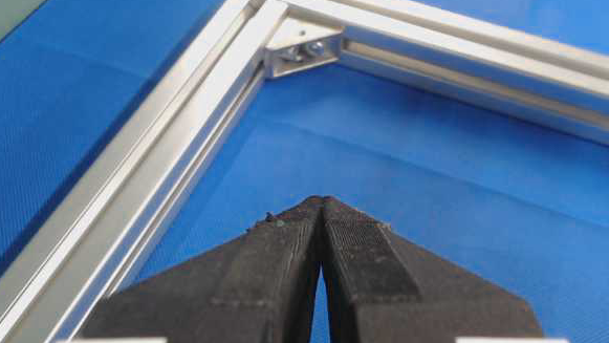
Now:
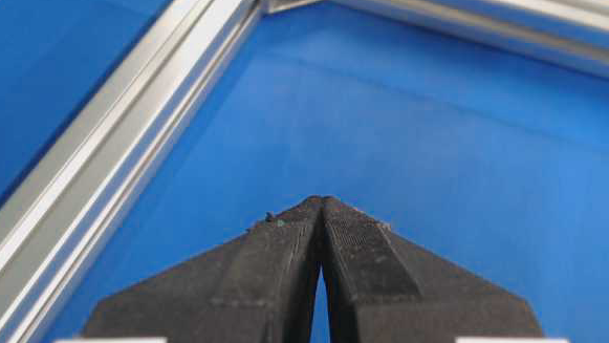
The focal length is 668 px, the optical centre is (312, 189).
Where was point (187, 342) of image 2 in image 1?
on the gripper
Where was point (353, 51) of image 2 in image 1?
[362, 120]
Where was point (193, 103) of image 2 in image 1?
[190, 178]
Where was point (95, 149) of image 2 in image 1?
[82, 234]
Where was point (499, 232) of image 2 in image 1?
hidden
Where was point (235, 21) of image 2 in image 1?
[237, 88]
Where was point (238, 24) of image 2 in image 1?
[242, 89]
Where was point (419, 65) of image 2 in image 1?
[432, 136]
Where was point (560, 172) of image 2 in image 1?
[584, 258]
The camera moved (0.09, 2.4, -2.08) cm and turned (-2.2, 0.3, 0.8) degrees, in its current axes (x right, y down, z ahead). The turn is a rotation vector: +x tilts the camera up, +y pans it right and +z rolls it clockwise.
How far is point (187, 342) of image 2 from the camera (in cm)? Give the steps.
In image 1: it moves with the camera, so can't triangulate
Depth by eye ≈ 7.0 cm
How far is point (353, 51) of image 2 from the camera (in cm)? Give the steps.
In image 1: (362, 120)
Lens distortion: small
With the camera's turn undone = (362, 120) rotated by (2.2, -0.3, -0.8) degrees = (358, 93)
Shift in y = 93 − 51 = 42 px
Pixels from centre = 93 − 189 = -96 px
Depth = (focal length × move down − pixels from centre × move ahead) ÷ shift = (668 × 2.4 − (-96) × (-2.08)) ÷ 42 = (1603.2 − 199.68) ÷ 42 = 1403.52 ÷ 42 = 33.4 cm
